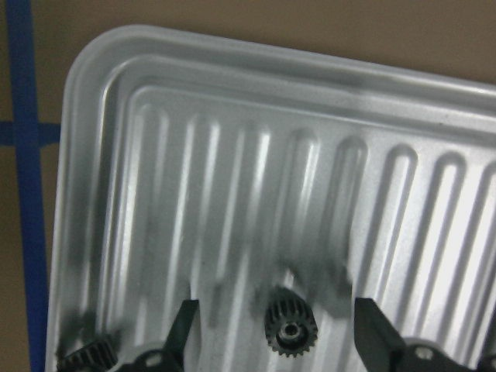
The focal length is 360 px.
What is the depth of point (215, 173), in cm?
14.8
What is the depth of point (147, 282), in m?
0.16
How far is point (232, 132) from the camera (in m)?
0.14
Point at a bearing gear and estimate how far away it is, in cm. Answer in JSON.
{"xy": [291, 329], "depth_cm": 15.1}
